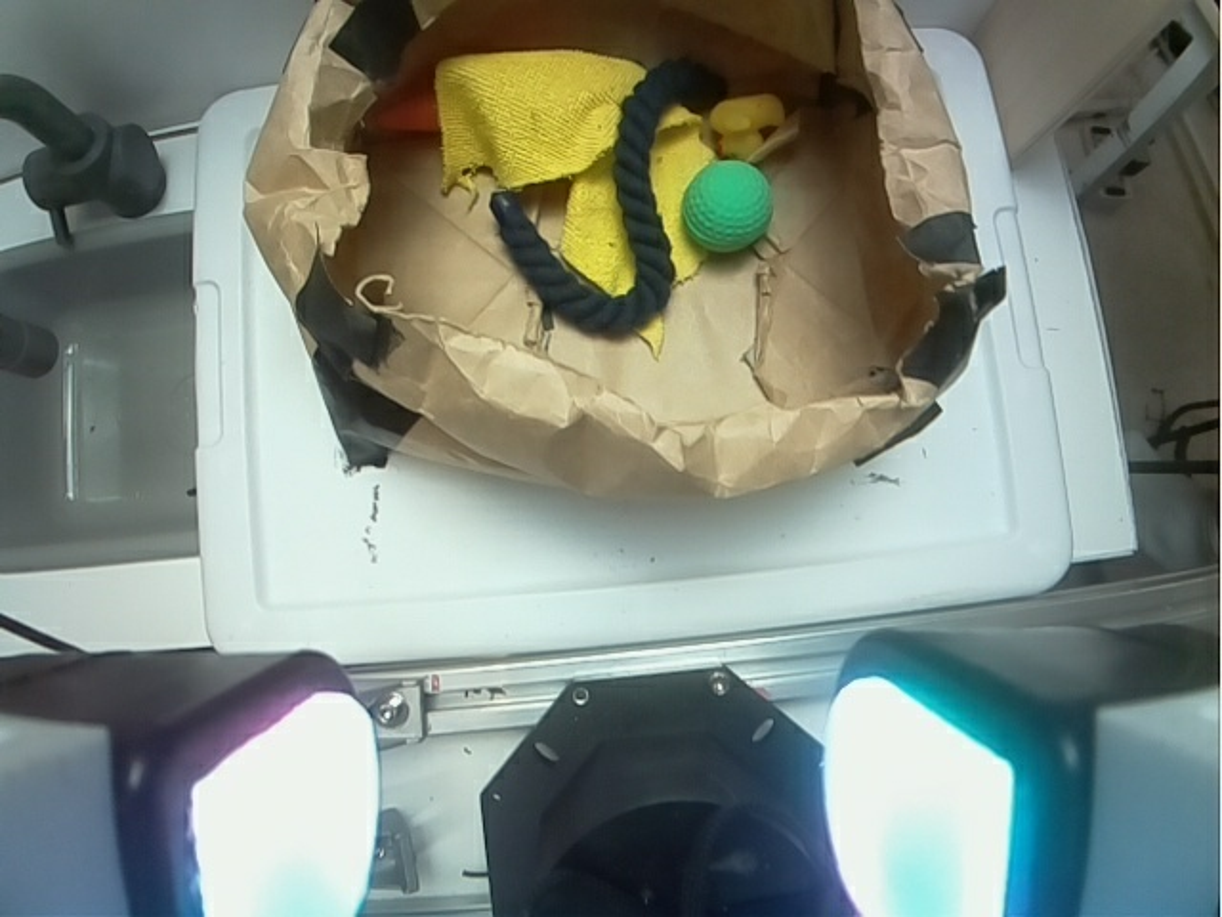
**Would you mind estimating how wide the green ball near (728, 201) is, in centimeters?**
3.9 cm

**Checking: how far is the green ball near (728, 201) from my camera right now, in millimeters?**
278 mm

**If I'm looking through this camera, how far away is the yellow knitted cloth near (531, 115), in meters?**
0.276 m

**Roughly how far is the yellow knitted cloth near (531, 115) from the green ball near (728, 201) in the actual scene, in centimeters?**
9.6 cm

